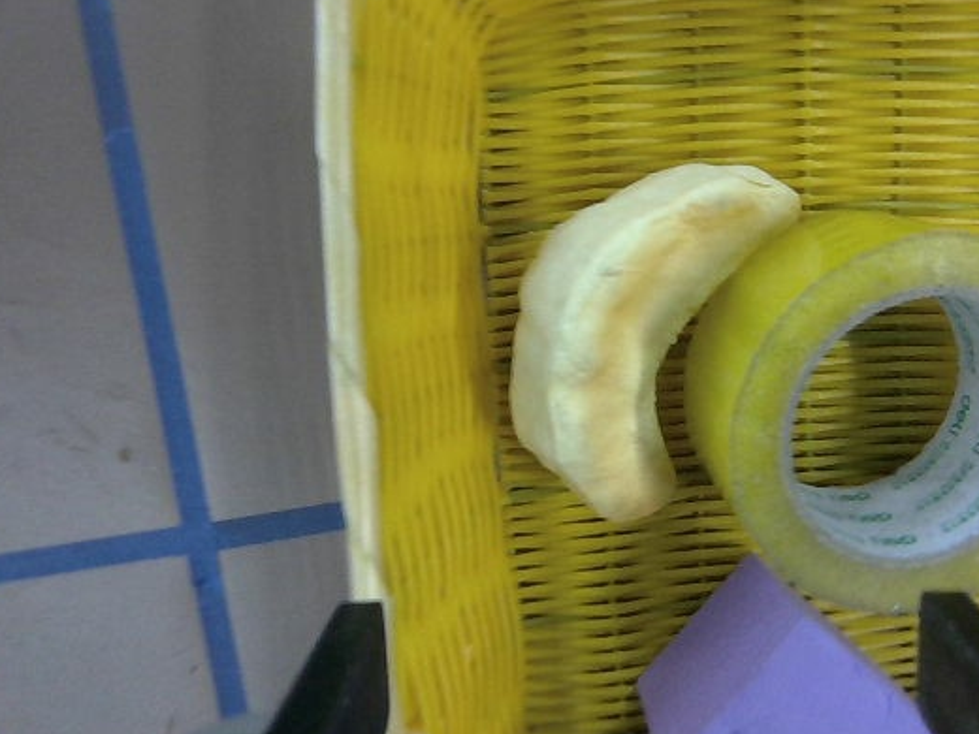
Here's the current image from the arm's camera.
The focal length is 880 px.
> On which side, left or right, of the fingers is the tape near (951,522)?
right
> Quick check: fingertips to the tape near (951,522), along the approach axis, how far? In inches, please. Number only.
4.0
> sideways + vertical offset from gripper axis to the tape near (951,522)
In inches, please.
right by 3.9, then down by 0.8
